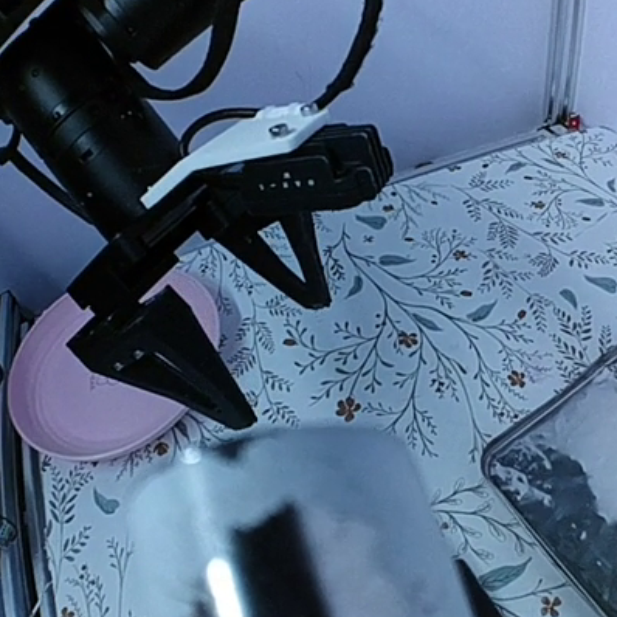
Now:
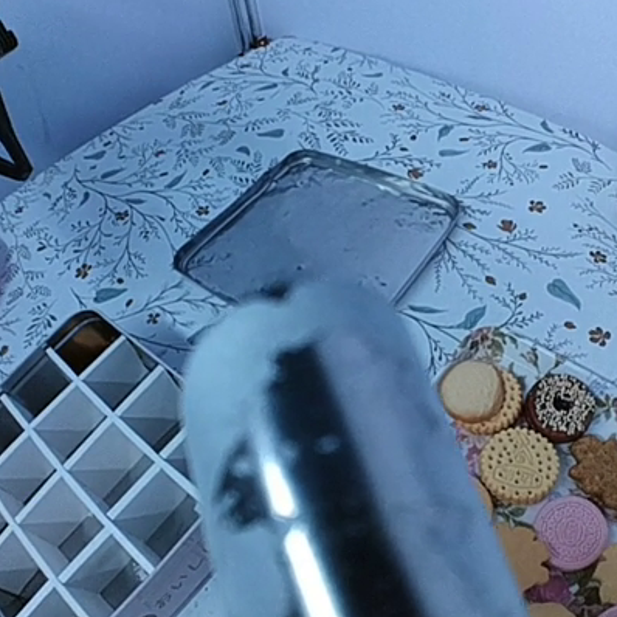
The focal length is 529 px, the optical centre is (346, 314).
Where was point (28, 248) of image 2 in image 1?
[271, 334]
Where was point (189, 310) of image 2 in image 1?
[487, 534]
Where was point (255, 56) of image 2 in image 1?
[571, 144]
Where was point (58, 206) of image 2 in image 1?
hidden
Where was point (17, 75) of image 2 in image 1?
[291, 83]
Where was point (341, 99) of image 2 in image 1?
out of view
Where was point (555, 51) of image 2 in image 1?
out of view
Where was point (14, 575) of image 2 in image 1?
out of view
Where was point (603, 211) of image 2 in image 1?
out of view
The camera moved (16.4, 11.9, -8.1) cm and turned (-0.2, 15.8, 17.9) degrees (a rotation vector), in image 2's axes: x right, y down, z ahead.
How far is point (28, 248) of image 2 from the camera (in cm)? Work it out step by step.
In image 1: (271, 334)
Lens distortion: too large to triangulate
Depth: about 48.0 cm
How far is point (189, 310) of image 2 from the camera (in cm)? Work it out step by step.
In image 1: (487, 534)
Lens distortion: too large to triangulate
Depth: about 40.1 cm
